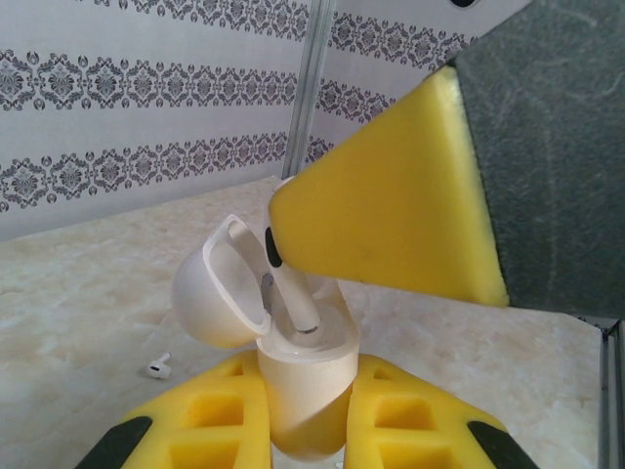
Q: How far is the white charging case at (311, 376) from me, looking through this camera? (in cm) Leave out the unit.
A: 7.1
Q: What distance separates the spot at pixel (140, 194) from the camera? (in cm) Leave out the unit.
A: 67.1
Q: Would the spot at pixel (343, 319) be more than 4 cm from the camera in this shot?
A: Yes.
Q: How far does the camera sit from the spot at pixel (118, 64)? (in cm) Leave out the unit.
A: 55.4
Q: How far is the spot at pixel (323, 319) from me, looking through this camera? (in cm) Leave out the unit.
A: 8.1
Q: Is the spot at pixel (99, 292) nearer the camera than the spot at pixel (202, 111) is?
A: Yes.
